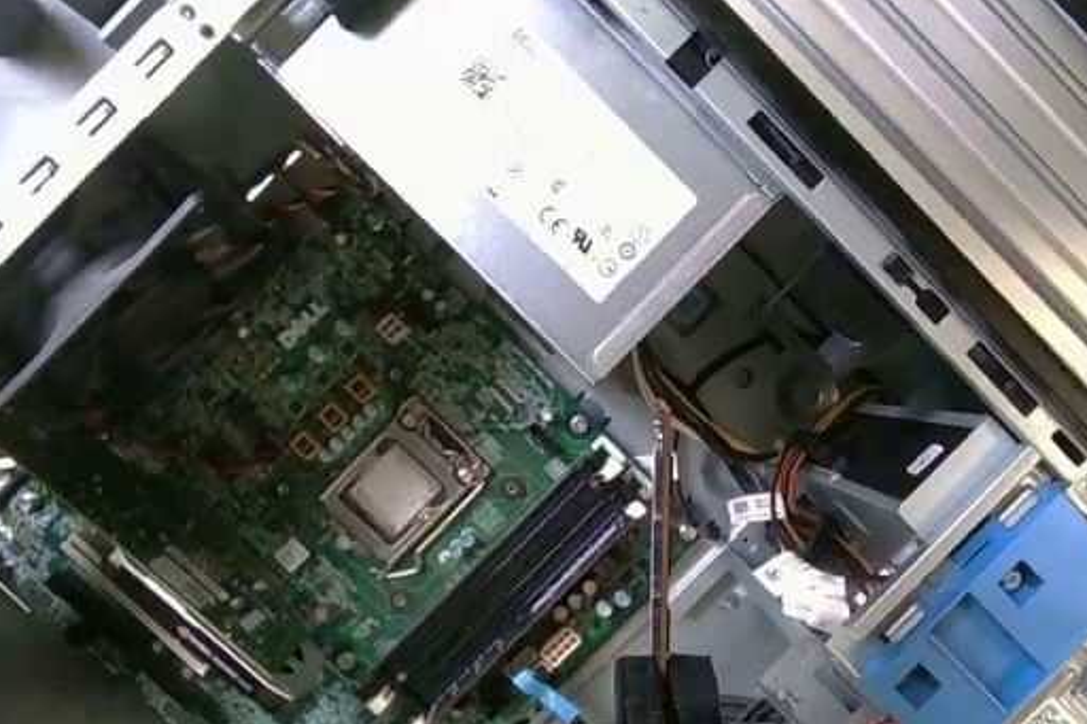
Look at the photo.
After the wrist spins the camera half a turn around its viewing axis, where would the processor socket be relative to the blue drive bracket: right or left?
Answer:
Right.
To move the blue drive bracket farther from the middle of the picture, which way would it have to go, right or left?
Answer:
Right.
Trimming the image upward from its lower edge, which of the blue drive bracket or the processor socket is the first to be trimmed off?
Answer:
The blue drive bracket.
